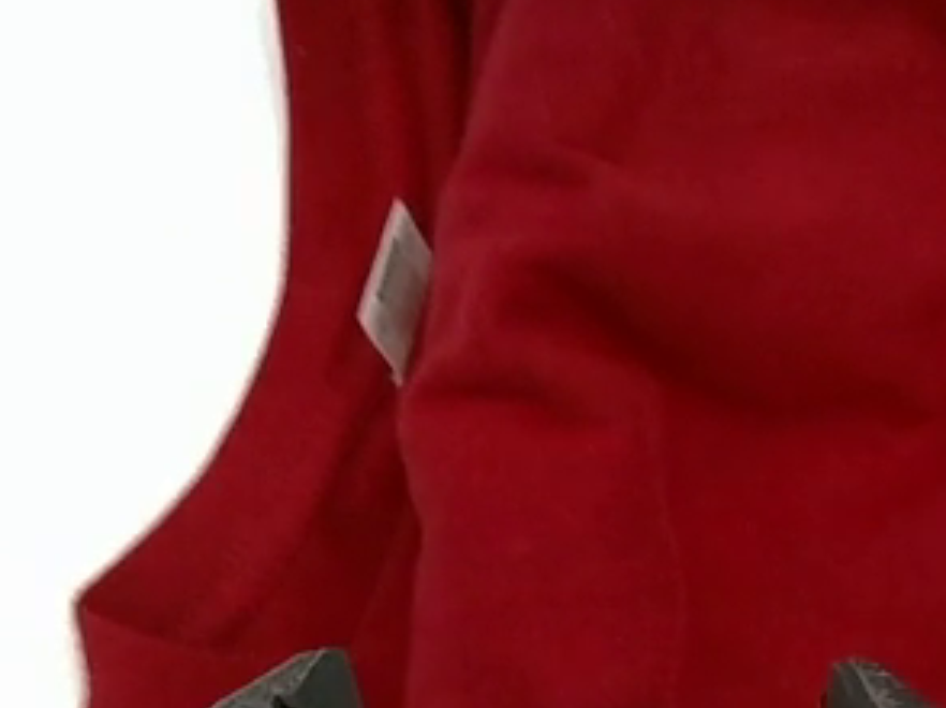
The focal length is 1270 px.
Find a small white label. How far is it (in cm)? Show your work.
Location: (400, 278)
Edges: (380, 353), (413, 219)
Apparent size = √((413 − 380)² + (353 − 219)²) = 138 px
Real size ≈ 2.7 cm
Distance = focal length × real size ÷ apparent size = 1270 × 2.7 ÷ 138 = 24.8 cm
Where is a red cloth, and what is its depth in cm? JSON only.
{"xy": [928, 268], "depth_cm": 23.1}
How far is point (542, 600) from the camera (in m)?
0.171
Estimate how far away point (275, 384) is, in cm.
24.1
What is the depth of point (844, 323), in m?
0.221
